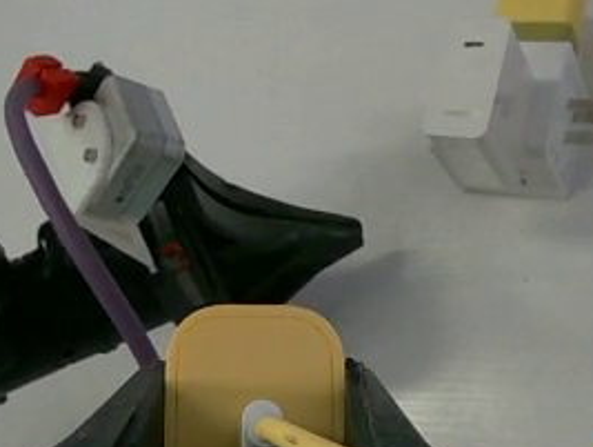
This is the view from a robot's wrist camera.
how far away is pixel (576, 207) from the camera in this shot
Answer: From the viewpoint of this photo, pixel (576, 207) is 17.6 in away.
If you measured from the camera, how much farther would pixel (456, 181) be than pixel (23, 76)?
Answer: Subtracting the depth of pixel (23, 76) from that of pixel (456, 181) gives 5.6 in.
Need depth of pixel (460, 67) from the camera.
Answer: Pixel (460, 67) is at a depth of 14.5 in.
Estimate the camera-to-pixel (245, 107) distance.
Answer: Looking through the camera, pixel (245, 107) is about 22.0 in away.
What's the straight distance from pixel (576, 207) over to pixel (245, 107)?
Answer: A string stretched from pixel (576, 207) to pixel (245, 107) would measure 8.6 in.
